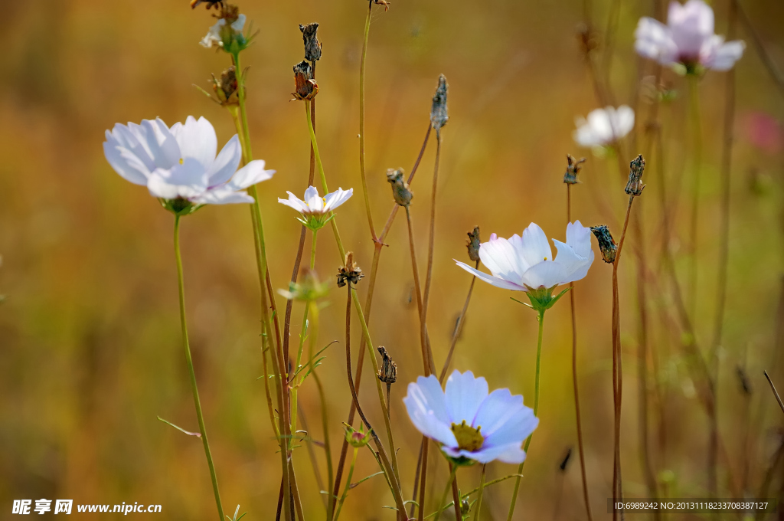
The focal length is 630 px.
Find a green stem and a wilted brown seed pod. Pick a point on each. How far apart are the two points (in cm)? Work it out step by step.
Green stem: at (354, 300), depth ≈ 24.0 cm
Wilted brown seed pod: at (439, 105), depth ≈ 29.5 cm
Offset across the image ≈ 9.6 cm
Depth offset = 29.5 − 24.0 = 5.5 cm
Distance = √(offset across the image² + depth offset²) = √(9.6² + 5.5²) = 11.1 cm
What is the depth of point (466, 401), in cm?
24.2
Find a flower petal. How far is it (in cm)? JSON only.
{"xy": [490, 278], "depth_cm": 24.1}
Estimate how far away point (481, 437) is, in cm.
22.7
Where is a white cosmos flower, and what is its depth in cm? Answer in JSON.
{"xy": [182, 162], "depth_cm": 23.3}
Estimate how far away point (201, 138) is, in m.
0.242
